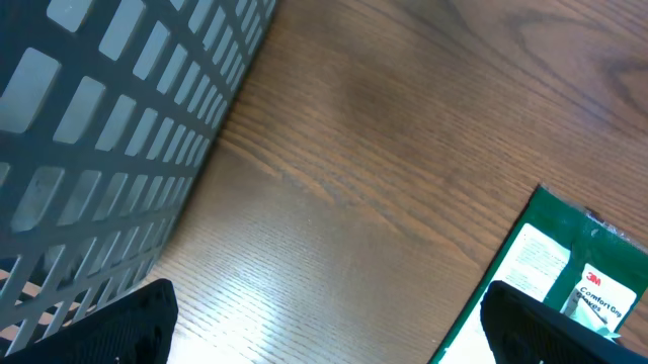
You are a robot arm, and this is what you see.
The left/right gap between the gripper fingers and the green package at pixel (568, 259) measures 23.8 centimetres right.
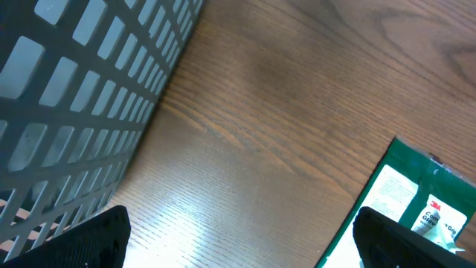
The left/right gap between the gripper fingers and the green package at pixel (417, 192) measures 24.0 centimetres right.
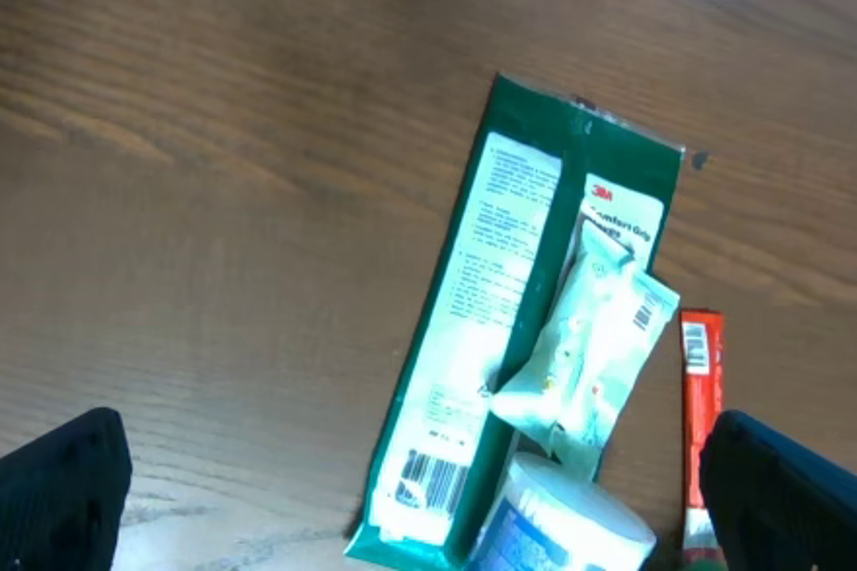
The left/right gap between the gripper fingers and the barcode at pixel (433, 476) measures 1.4 centimetres right.
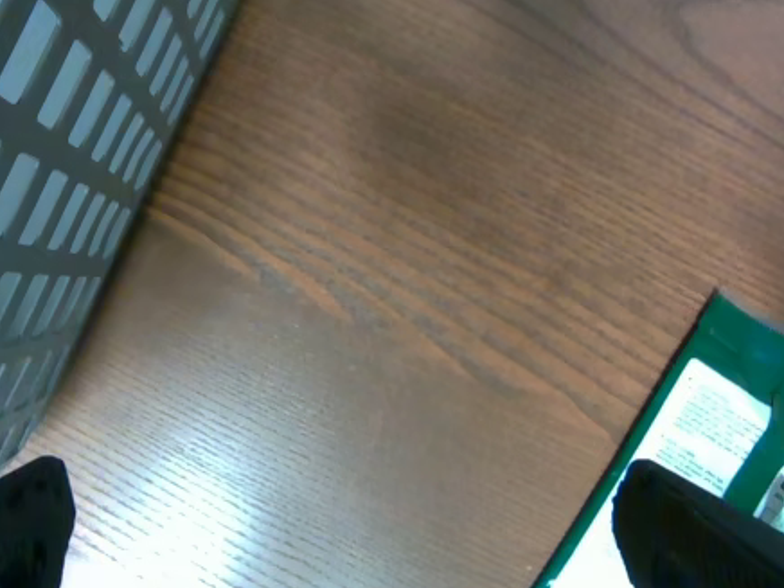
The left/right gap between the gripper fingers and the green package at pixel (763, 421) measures 23.7 centimetres right.
